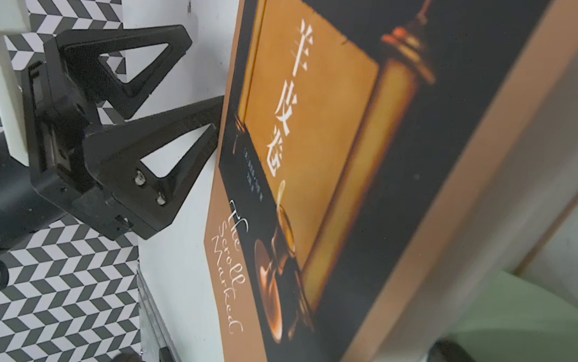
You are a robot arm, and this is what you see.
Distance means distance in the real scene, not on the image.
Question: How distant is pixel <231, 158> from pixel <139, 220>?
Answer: About 6.0 cm.

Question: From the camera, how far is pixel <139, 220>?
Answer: Roughly 18.6 cm.

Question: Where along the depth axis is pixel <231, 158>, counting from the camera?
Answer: Approximately 17.3 cm.

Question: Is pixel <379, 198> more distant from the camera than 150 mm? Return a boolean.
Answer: false

